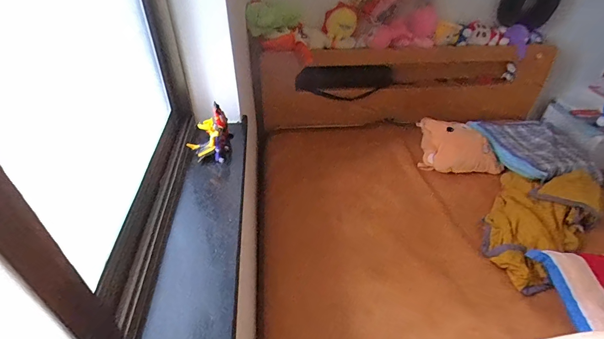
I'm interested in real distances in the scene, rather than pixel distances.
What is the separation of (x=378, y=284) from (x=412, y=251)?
20.5cm

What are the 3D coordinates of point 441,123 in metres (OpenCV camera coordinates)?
(0.650, -0.214, 1.556)

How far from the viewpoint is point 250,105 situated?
5.921 feet

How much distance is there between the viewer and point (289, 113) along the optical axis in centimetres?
187.7

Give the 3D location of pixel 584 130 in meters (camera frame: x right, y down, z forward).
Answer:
(1.517, -0.210, 1.800)

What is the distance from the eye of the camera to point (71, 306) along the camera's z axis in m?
0.40

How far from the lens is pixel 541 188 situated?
4.347ft

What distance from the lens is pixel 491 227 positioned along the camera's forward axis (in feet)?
4.08

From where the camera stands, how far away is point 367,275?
1.10 meters

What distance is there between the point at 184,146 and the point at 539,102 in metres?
2.28

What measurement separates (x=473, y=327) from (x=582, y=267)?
1.244 feet

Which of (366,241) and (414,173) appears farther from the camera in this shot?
(414,173)

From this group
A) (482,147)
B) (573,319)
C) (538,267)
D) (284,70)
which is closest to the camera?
(573,319)

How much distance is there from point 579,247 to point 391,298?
744mm

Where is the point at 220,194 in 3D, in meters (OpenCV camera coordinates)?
(-0.208, 0.065, 0.858)

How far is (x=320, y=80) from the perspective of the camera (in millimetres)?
1751

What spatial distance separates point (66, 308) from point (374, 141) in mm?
1364

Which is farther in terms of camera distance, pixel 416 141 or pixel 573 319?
pixel 416 141

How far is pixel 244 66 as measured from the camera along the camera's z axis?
1664mm

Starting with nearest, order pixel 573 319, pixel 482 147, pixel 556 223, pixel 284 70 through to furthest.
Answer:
pixel 573 319
pixel 556 223
pixel 482 147
pixel 284 70

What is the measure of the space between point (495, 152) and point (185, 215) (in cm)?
138.1

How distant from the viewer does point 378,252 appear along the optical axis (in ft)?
3.85
